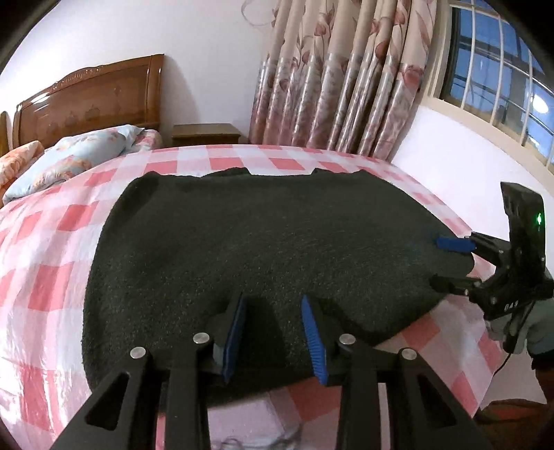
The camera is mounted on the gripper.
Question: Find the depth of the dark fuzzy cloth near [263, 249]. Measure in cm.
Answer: Around 16.2 cm.

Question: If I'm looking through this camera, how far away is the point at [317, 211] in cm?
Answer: Around 21.7 cm.

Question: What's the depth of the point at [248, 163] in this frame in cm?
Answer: Around 35.7 cm.

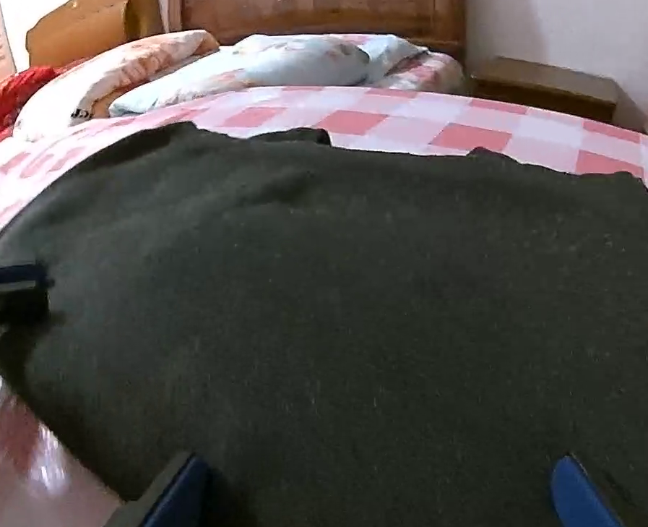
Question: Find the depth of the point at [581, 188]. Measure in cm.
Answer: Around 21.1 cm.

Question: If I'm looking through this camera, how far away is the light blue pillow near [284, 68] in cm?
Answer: Around 100.8 cm.

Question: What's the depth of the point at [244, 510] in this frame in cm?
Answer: Around 10.7 cm.

